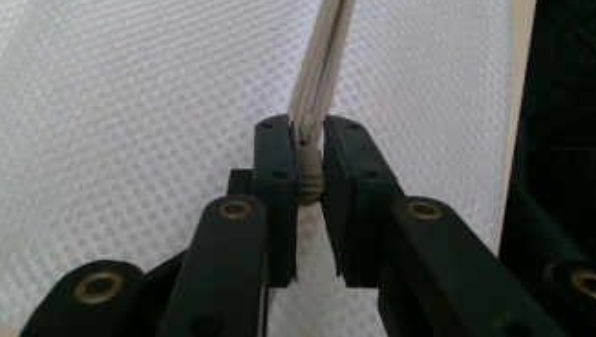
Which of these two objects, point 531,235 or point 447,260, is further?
point 531,235

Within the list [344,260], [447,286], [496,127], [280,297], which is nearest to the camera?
[447,286]

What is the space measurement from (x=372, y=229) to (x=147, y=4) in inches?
5.32

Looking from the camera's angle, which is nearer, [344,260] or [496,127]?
[344,260]

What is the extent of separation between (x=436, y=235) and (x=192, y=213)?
9.3cm

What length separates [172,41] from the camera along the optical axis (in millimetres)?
155

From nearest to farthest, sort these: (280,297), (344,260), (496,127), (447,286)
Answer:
(447,286) < (344,260) < (280,297) < (496,127)

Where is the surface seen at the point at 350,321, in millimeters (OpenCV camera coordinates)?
(17, 52, 138)

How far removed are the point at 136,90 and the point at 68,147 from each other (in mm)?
32

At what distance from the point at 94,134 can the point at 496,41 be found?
0.585ft

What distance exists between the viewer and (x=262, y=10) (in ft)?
0.55

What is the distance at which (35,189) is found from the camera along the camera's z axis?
0.431 ft

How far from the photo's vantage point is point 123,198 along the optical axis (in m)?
0.14

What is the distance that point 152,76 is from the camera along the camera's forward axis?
150 mm

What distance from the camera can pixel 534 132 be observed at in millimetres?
216

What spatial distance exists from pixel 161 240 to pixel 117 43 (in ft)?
0.26

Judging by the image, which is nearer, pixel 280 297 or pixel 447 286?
pixel 447 286

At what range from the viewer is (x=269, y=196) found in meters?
0.08

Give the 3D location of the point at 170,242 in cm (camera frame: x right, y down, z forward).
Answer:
(-4.4, 2.5, 13.5)

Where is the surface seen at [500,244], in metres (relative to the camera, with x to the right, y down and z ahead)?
(0.086, 0.032, 0.175)

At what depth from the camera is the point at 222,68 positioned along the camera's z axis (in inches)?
6.13

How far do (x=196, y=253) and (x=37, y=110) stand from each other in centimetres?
11.6

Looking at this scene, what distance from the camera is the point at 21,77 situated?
0.465 feet
